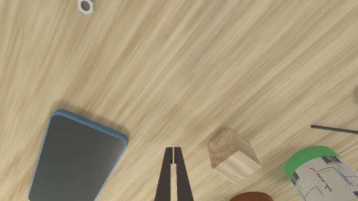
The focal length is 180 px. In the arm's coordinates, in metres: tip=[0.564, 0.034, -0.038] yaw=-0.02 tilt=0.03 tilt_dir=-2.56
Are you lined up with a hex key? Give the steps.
Hex key: at (334, 129)
Going straight down, the gripper lands at: (174, 125)
Gap right in the picture ~ 0.160 m
Gap up in the picture ~ -0.002 m
Picture right, in the arm's axes = (cos(yaw), sin(yaw)) = (cos(-0.02), sin(-0.02)) = (1.000, -0.020)
Picture up, in the arm's axes = (-sin(yaw), cos(yaw)) = (0.020, 1.000)
Move = gap right * picture right + gap up * picture up = 0.160 * (1.000, -0.020) + (-0.002) * (0.020, 1.000) = (0.160, -0.005) m
Target = tip + move = (0.564, 0.034) + (0.160, -0.005) = (0.724, 0.029) m
Distance to move = sqrt(0.160**2 + (-0.005)**2) = 0.160 m
Lined up (within 0.02 m)? 0.160 >= 0.02, so no
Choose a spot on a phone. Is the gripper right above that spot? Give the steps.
Phone: at (75, 158)
Going straight down, the gripper lands at: (174, 125)
Gap right in the picture ~ -0.104 m
Gap up in the picture ~ -0.038 m
Picture right, in the arm's axes = (cos(yaw), sin(yaw)) = (cos(-0.02), sin(-0.02)) = (1.000, -0.020)
Picture up, in the arm's axes = (-sin(yaw), cos(yaw)) = (0.020, 1.000)
Move = gap right * picture right + gap up * picture up = -0.104 * (1.000, -0.020) + (-0.038) * (0.020, 1.000) = (-0.105, -0.036) m
Target = tip + move = (0.564, 0.034) + (-0.105, -0.036) = (0.459, -0.002) m
Distance to move = sqrt((-0.105)**2 + (-0.036)**2) = 0.111 m
Lined up (within 0.02 m)? 0.111 >= 0.02, so no
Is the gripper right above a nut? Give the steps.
Nut: at (84, 9)
Going straight down, the gripper lands at: (174, 125)
Gap right in the picture ~ -0.062 m
Gap up in the picture ~ 0.104 m
Picture right, in the arm's axes = (cos(yaw), sin(yaw)) = (cos(-0.02), sin(-0.02)) = (1.000, -0.020)
Picture up, in the arm's axes = (-sin(yaw), cos(yaw)) = (0.020, 1.000)
Move = gap right * picture right + gap up * picture up = -0.062 * (1.000, -0.020) + 0.104 * (0.020, 1.000) = (-0.060, 0.105) m
Target = tip + move = (0.564, 0.034) + (-0.060, 0.105) = (0.504, 0.139) m
Distance to move = sqrt((-0.060)**2 + 0.105**2) = 0.121 m
Lined up (within 0.02 m)? 0.121 >= 0.02, so no
